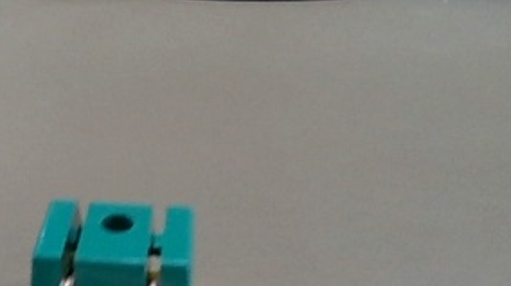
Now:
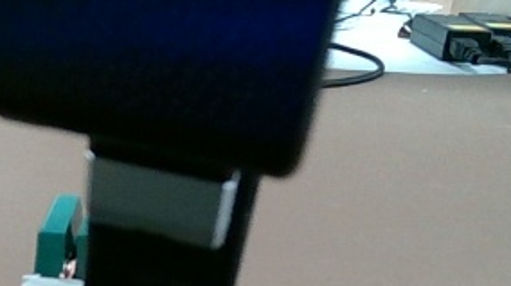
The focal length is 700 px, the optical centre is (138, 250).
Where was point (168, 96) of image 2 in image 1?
moved
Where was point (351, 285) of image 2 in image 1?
[360, 265]
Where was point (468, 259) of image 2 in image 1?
[483, 231]
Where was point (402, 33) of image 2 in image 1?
out of view
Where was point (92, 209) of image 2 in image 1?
moved
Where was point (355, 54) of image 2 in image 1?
out of view
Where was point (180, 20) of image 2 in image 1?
moved
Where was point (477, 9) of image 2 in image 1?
out of view
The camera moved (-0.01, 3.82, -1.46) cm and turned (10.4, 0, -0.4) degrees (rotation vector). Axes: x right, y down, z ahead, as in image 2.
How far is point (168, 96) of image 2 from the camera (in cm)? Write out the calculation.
Match in image 1: it moved, so can't triangulate
Estimated depth ≈ 8.5 cm
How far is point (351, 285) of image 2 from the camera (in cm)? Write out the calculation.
Match in image 1: (360, 265)
Lens distortion: small
Without the rotation = (360, 265) rotated by (-10.4, 0, 0.4) degrees = (364, 396)
Disparity in y = 396 − 285 = 111 px
Pixels from centre = 396 − 250 = 146 px
Depth = (focal length × move down − pixels from centre × move ahead) ÷ disparity = (700 × 3.82 − 146 × (-1.46)) ÷ 111 = (2674 − (-213.16)) ÷ 111 = 2887.16 ÷ 111 = 26.0 cm
